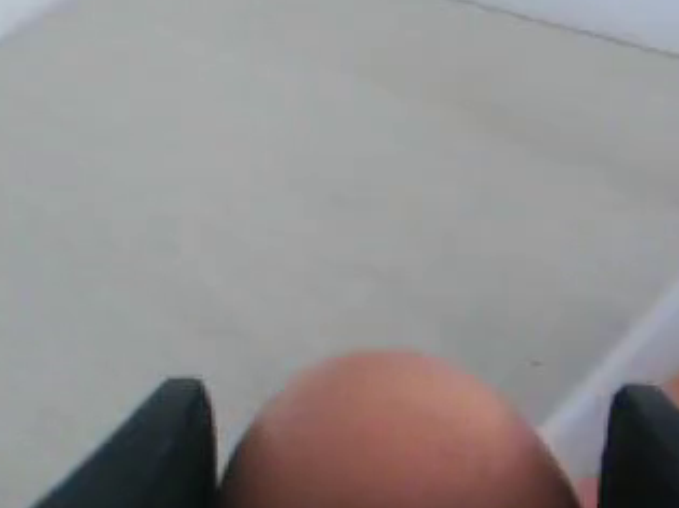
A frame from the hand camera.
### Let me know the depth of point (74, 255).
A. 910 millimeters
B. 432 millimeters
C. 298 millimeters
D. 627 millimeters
D. 627 millimeters

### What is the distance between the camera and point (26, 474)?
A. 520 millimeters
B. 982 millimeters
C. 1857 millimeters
A. 520 millimeters

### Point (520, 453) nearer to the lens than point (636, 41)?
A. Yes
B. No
A. Yes

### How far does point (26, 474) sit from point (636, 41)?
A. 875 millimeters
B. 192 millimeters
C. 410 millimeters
C. 410 millimeters

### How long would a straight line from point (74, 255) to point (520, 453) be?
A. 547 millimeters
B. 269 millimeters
A. 547 millimeters

